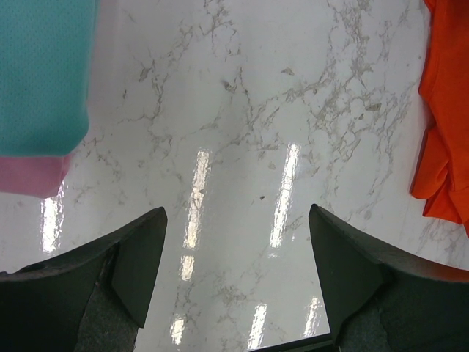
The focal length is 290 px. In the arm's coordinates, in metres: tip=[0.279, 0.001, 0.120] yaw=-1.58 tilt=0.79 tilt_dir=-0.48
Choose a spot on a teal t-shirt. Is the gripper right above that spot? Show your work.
Teal t-shirt: at (46, 34)
Spot straight below the gripper: (182, 176)
Gap right in the picture ≈ -0.077 m
Gap up in the picture ≈ 0.080 m
Picture right, in the arm's axes = (cos(yaw), sin(yaw)) = (cos(-1.58), sin(-1.58)) = (-0.009, -1.000)
Picture up, in the arm's axes = (-sin(yaw), cos(yaw)) = (1.000, -0.009)
Move = gap right × picture right + gap up × picture up = -0.077 × (-0.009, -1.000) + 0.080 × (1.000, -0.009) = (0.081, 0.076) m
Target = tip + move = (0.279, 0.001) + (0.081, 0.076) = (0.360, 0.077) m
Distance to move = √(0.081² + 0.076²) = 0.111 m
Lined up (within 0.02 m)? 0.111 ≥ 0.02, so no
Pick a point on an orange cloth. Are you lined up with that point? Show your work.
Orange cloth: at (442, 176)
Spot straight below the gripper: (182, 176)
Gap right in the picture ≈ 0.337 m
Gap up in the picture ≈ -0.025 m
Picture right, in the arm's axes = (cos(yaw), sin(yaw)) = (cos(-1.58), sin(-1.58)) = (-0.009, -1.000)
Picture up, in the arm's axes = (-sin(yaw), cos(yaw)) = (1.000, -0.009)
Move = gap right × picture right + gap up × picture up = 0.337 × (-0.009, -1.000) + (-0.025) × (1.000, -0.009) = (-0.028, -0.337) m
Target = tip + move = (0.279, 0.001) + (-0.028, -0.337) = (0.251, -0.336) m
Distance to move = √((-0.028)² + (-0.337)²) = 0.338 m
Lined up (within 0.02 m)? 0.338 ≥ 0.02, so no
